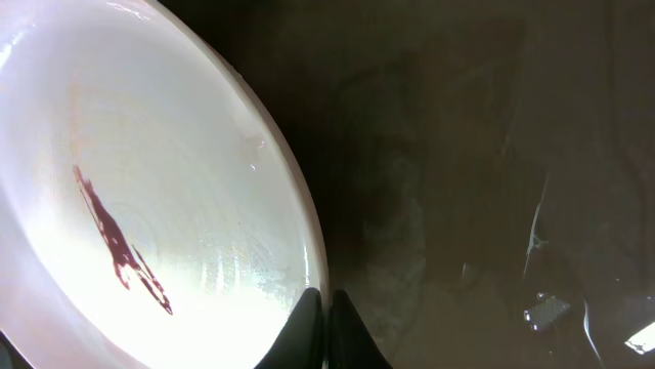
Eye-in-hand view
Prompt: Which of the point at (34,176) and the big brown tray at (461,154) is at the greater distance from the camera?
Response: The point at (34,176).

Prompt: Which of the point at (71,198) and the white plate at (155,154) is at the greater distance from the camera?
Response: The point at (71,198).

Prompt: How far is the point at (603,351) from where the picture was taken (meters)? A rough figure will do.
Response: About 0.09 meters.

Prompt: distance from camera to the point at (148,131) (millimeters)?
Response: About 111 millimeters.

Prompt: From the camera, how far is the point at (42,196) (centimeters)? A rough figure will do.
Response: About 15 centimeters.

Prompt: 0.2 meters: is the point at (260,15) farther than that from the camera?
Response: No.

